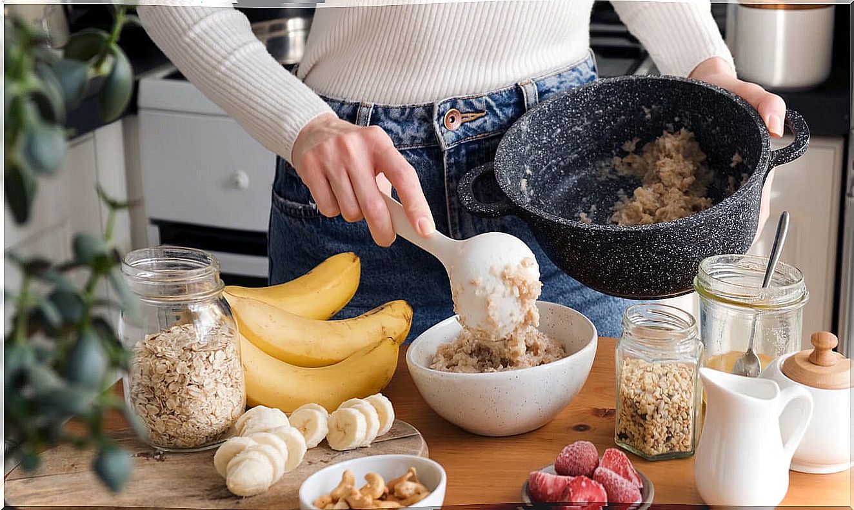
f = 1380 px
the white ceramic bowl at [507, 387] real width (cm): 14
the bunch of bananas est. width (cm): 14
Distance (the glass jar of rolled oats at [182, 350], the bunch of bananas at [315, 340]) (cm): 15
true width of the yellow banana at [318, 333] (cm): 4
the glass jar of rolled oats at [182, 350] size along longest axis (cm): 16
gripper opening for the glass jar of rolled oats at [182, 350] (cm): 8
